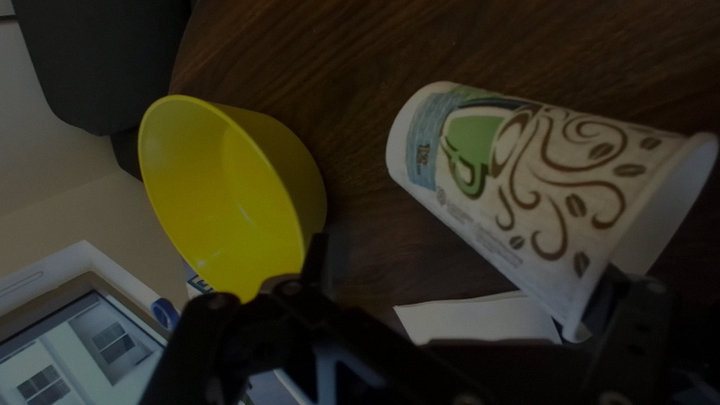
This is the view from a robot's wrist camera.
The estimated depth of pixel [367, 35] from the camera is 10.0 inches.
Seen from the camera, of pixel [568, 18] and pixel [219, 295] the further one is pixel [568, 18].
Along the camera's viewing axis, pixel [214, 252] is 14.8 inches out.
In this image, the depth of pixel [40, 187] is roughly 57.5 inches.
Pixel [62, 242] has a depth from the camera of 52.3 inches.
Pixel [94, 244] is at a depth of 52.7 inches.
